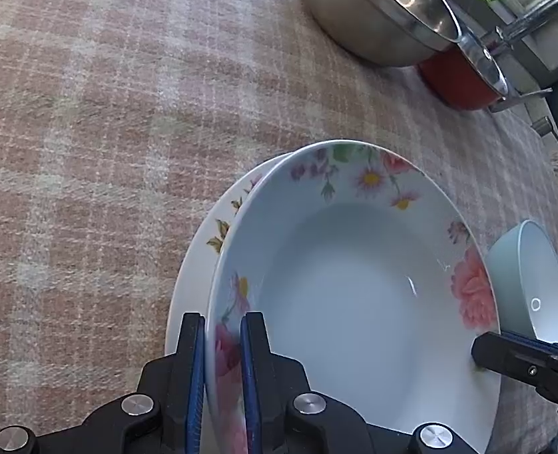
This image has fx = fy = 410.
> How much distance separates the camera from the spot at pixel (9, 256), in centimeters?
13.5 centimeters
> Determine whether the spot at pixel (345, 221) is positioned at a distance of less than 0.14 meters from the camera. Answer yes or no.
No
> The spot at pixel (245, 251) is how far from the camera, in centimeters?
14.7 centimeters
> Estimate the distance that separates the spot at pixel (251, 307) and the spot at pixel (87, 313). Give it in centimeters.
6.5 centimeters
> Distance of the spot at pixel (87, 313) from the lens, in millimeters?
146 millimeters
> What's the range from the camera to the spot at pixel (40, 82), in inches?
6.3 inches
